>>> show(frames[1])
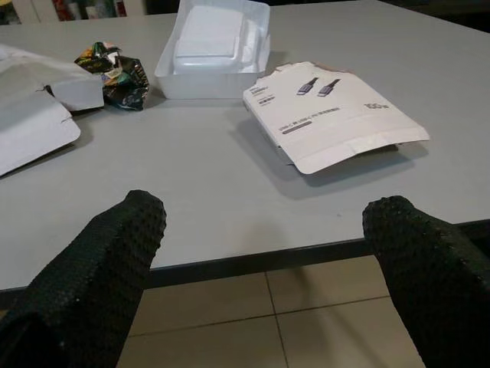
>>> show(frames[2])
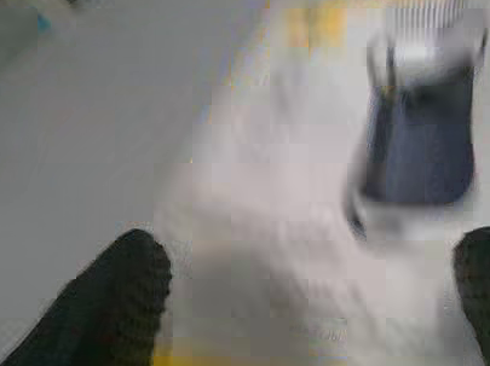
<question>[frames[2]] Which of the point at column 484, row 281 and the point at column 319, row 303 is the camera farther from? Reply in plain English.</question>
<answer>That would be the point at column 319, row 303.</answer>
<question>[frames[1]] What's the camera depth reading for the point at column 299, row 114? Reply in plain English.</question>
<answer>Estimated at 0.224 m.</answer>
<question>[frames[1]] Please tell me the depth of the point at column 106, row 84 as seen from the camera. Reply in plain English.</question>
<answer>Roughly 0.308 m from the viewpoint.</answer>
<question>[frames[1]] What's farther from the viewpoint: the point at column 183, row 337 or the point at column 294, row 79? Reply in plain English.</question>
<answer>That would be the point at column 183, row 337.</answer>
